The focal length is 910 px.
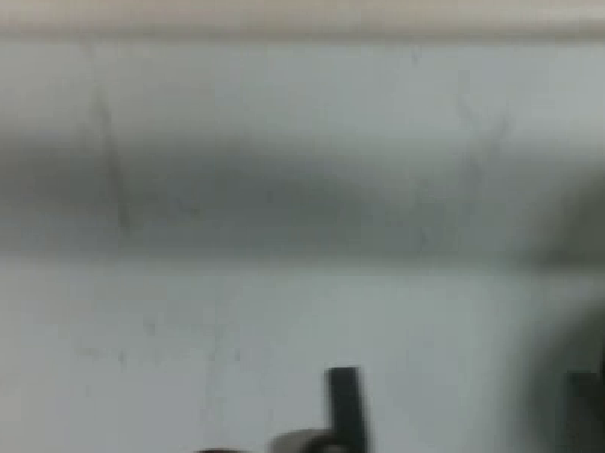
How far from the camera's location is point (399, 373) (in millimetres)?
333

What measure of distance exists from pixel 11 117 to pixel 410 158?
0.156m

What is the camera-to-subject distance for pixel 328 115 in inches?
13.91

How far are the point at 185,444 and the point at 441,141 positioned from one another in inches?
5.82

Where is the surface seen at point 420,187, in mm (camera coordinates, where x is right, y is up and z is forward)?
(45, 15, 346)

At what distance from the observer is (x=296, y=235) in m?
0.345

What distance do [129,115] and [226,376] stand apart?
108 millimetres

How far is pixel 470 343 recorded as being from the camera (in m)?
0.333

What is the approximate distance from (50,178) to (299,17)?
0.146m

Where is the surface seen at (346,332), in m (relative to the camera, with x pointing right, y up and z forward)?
(0.016, -0.039, 0.336)

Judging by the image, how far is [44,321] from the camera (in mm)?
344

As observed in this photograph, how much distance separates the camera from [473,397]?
329 mm

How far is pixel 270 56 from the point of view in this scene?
36.0 cm

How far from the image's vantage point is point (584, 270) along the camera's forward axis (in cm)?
33.4

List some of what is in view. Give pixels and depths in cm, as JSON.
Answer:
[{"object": "cream door handle", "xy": [358, 3], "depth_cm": 24.9}]
